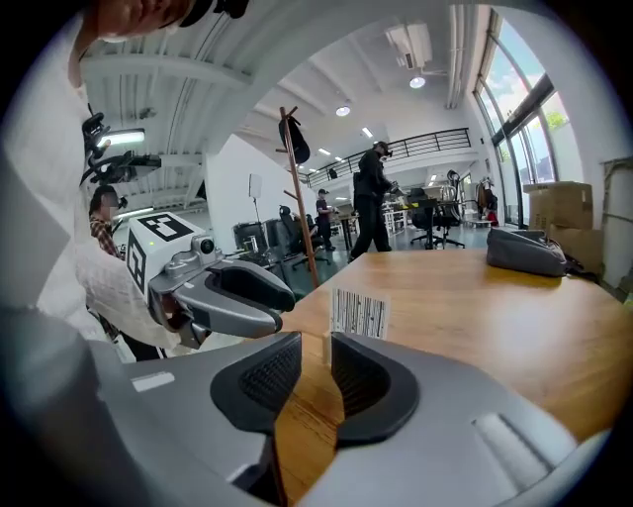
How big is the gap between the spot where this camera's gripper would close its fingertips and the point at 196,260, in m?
0.143

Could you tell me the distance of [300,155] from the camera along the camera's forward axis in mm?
803

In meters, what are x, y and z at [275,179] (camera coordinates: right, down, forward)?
(-1.136, -2.138, 3.831)

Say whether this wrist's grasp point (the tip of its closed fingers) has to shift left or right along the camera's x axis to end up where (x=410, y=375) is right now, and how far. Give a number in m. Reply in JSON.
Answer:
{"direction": "right", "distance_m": 0.045}

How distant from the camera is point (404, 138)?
4.493 m

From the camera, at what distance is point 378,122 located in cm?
415.3

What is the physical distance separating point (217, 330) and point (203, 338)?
5.8cm

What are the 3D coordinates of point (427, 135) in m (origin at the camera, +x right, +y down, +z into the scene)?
(4.091, -4.448, 3.816)

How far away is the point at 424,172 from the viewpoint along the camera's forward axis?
462.7 centimetres

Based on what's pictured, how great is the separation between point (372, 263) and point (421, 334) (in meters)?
0.486

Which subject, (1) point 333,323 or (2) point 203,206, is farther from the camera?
(2) point 203,206

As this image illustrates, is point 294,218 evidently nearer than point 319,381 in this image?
No

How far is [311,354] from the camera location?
0.257m

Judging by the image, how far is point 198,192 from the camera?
3.310 m

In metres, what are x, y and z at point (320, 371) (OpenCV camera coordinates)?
(0.008, 0.192, 0.214)

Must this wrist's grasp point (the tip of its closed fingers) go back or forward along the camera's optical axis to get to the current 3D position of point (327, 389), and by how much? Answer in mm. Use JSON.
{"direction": "forward", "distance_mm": 72}

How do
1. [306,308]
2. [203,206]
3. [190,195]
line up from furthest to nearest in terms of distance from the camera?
[203,206] → [190,195] → [306,308]

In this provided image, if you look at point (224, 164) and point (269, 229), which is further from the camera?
point (269, 229)

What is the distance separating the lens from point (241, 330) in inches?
4.13

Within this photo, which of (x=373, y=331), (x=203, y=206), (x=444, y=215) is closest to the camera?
(x=373, y=331)

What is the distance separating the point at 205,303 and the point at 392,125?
7012 mm

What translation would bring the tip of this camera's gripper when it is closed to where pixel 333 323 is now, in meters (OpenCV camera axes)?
(0.032, 0.040, 0.091)

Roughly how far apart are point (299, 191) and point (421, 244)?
296.5 centimetres

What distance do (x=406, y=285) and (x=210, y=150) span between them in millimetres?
3297

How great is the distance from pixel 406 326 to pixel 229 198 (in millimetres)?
3216

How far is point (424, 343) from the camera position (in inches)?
8.09

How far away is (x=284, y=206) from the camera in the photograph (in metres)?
2.446
